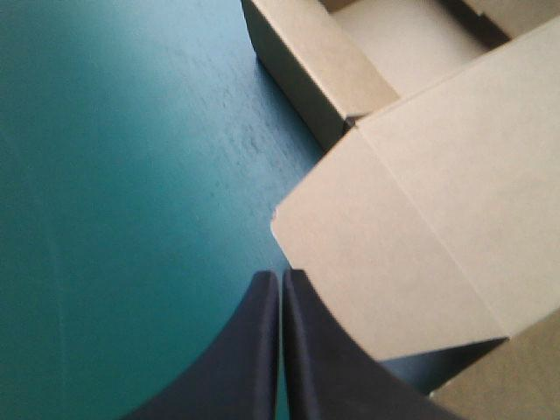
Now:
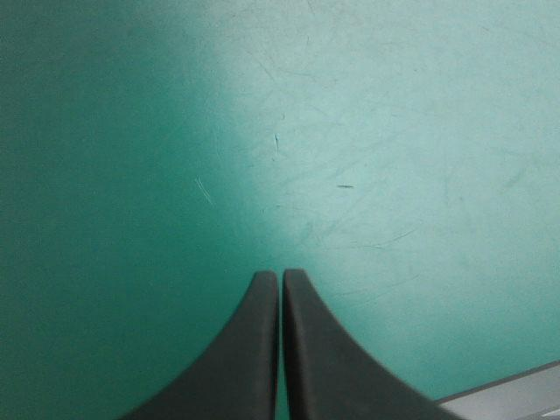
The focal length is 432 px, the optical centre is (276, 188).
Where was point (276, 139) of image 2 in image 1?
hidden
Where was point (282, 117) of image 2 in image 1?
hidden
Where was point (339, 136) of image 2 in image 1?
hidden
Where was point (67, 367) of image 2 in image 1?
out of view
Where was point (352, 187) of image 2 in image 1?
hidden
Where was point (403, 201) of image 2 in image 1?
hidden
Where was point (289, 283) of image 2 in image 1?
on the gripper
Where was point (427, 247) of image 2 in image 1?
hidden
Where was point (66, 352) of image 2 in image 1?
out of view
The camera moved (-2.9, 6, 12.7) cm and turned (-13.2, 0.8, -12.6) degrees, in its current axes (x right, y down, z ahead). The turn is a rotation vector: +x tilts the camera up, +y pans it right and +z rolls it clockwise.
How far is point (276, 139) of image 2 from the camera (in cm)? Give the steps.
In image 1: hidden, so can't triangulate
Depth ~ 26.7 cm
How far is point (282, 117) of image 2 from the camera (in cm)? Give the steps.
In image 1: hidden, so can't triangulate
Depth ~ 26.9 cm
